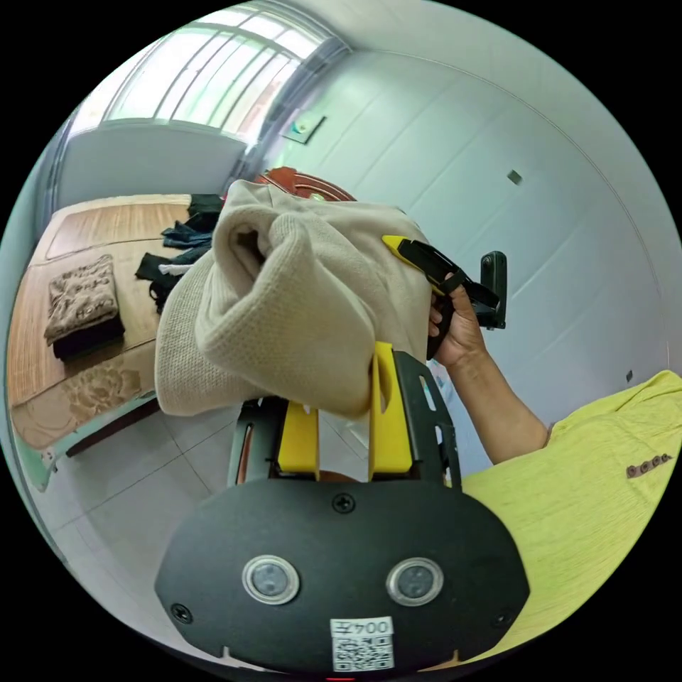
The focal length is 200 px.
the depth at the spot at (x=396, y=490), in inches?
1.9 inches

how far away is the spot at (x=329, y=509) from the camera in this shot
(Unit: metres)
0.044 metres

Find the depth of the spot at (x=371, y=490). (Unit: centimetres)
4.9 centimetres

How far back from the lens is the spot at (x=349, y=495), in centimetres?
4.8 centimetres

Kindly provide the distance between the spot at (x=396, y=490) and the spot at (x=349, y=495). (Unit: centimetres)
1.4 centimetres

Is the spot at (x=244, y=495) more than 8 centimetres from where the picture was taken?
nope

